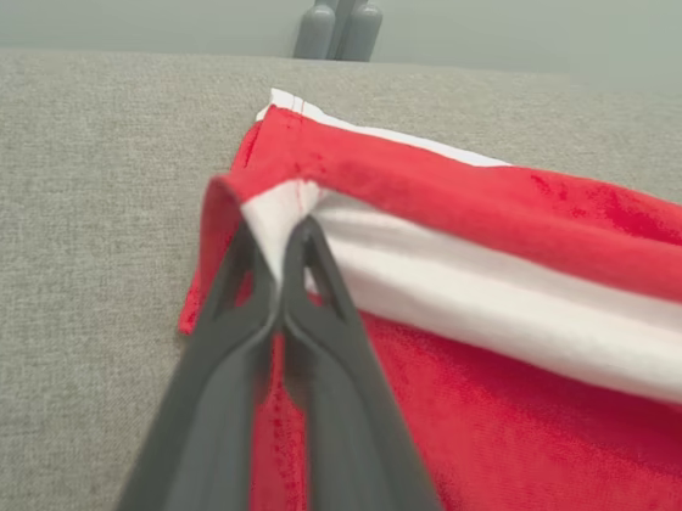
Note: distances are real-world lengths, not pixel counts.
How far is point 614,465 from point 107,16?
507 millimetres

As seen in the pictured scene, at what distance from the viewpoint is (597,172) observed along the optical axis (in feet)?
1.068

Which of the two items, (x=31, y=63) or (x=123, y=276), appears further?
(x=31, y=63)

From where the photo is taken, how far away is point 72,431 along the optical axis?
15.9 centimetres

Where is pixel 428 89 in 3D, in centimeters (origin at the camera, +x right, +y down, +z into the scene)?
(4.9, -9.4, 33.5)

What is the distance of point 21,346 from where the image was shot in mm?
168

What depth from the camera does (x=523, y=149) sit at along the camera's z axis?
323mm

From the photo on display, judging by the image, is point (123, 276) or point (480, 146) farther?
point (480, 146)

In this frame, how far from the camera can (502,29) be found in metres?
0.700

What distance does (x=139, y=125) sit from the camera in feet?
0.800

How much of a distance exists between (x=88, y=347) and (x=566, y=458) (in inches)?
5.79

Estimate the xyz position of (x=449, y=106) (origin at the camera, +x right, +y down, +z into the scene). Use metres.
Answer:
(0.060, -0.082, 0.330)

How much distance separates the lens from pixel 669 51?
33.52 inches

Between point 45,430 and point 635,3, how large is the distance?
2.677 feet

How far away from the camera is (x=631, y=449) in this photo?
19.7 cm

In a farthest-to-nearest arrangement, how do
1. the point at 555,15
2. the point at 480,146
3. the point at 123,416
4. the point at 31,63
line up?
the point at 555,15
the point at 480,146
the point at 31,63
the point at 123,416

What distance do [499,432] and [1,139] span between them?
208 mm

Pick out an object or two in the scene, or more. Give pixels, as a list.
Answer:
- garment [576,318]
